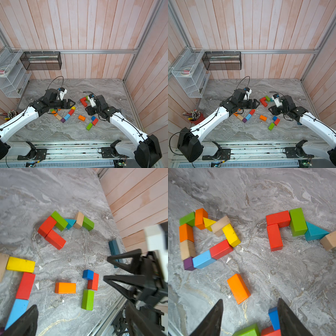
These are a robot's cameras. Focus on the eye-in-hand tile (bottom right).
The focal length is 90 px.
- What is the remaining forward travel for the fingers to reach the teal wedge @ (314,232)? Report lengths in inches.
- Approximately 6in.
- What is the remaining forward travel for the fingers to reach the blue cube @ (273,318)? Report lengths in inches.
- Approximately 2in.
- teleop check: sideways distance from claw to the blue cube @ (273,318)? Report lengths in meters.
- 0.05m right.
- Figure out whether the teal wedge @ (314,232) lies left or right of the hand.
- Right.
